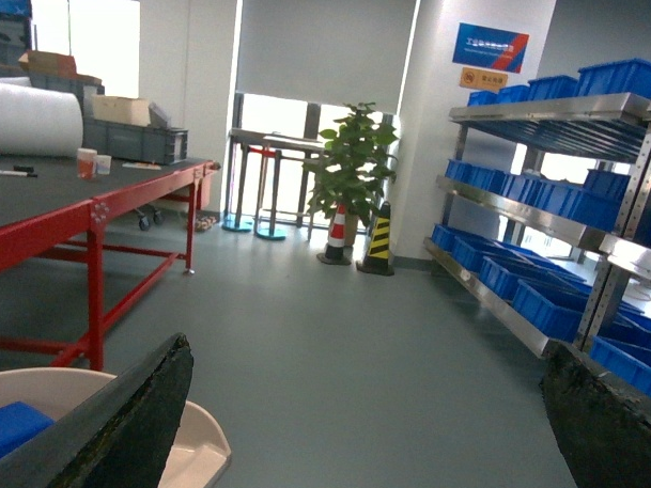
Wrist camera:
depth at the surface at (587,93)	211cm
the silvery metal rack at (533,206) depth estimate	242cm
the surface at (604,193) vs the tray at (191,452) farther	The surface at (604,193)
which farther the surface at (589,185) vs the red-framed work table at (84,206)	The surface at (589,185)
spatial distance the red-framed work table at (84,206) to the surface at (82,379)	142cm
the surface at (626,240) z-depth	171cm
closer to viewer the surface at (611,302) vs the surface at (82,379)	The surface at (82,379)
